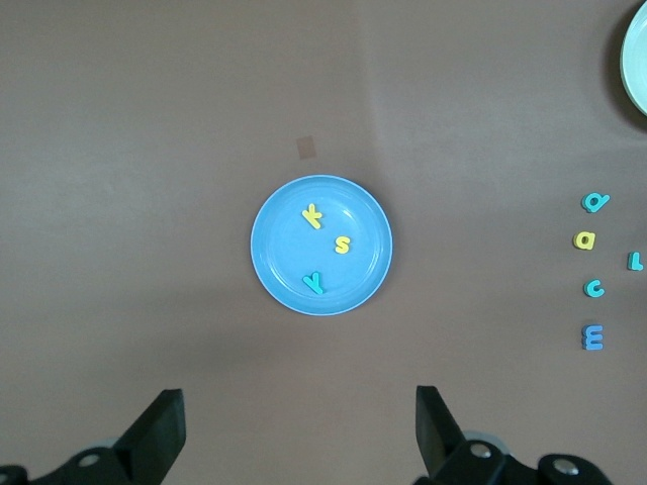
Does the blue plate seen at <321, 239> fit in 0.33 meters of space side to side? yes
